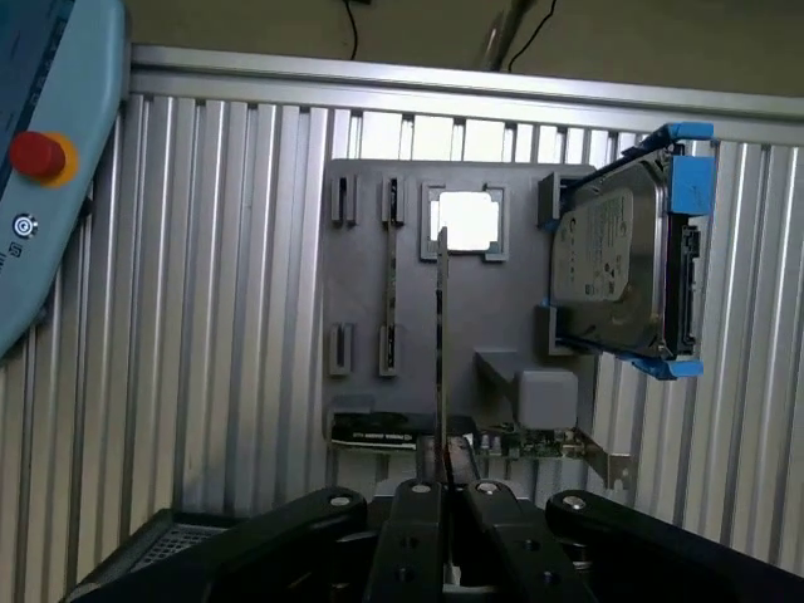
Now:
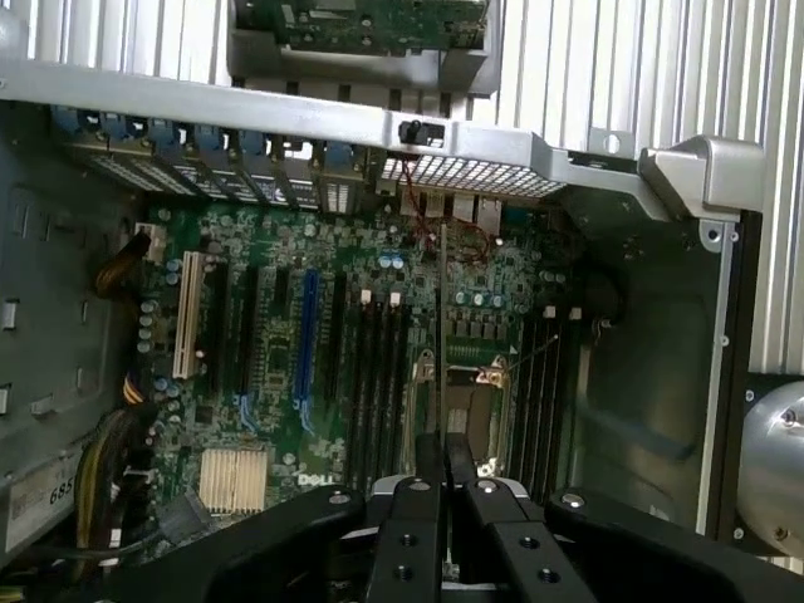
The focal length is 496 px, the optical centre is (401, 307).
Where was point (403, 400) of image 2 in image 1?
out of view
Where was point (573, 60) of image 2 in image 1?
[669, 404]
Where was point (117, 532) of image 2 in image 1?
out of view
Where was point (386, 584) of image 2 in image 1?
on the gripper
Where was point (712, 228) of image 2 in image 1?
out of view
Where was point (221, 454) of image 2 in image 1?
out of view
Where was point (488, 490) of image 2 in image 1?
on the gripper
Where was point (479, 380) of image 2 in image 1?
out of view
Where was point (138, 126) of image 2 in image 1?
out of view
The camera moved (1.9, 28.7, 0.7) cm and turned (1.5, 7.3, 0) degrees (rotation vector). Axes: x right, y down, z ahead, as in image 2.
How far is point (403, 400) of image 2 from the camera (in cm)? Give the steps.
Same point in image 1: out of view, so can't triangulate
Depth by eye ≈ 36.3 cm
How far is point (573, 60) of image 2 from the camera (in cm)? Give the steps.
Same point in image 1: (669, 404)
Lens distortion: small
Without the rotation = (669, 404) rotated by (-1.5, -7.3, 0) degrees = (593, 412)
Shift in y = 412 − 60 = 352 px
Pixels from centre = 412 − 307 = 105 px
Depth = (focal length × move down − pixels from centre × move ahead) / shift = (496 × 28.7 − 105 × 0.7) / 352 = (14235.2 − 73.5) / 352 = 14161.7 / 352 = 40.2 cm
